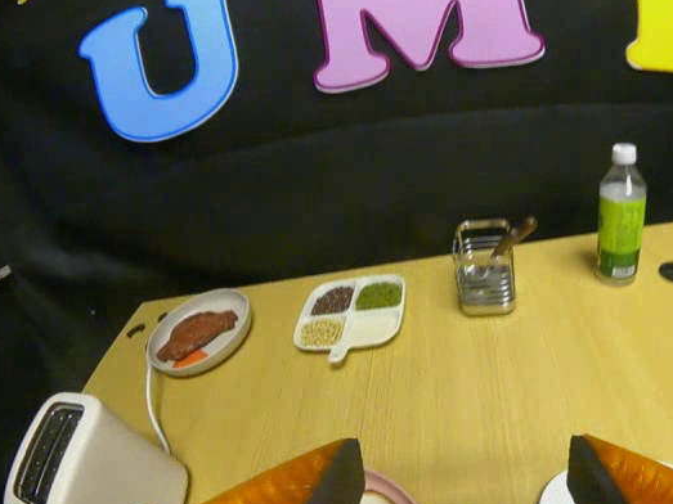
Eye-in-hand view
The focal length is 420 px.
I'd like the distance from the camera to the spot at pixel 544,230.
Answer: 70.8 cm.
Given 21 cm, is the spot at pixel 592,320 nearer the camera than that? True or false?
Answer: false
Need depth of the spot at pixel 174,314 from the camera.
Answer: It's roughly 76.2 cm from the lens.
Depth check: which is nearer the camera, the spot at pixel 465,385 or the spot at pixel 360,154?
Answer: It's the spot at pixel 465,385.
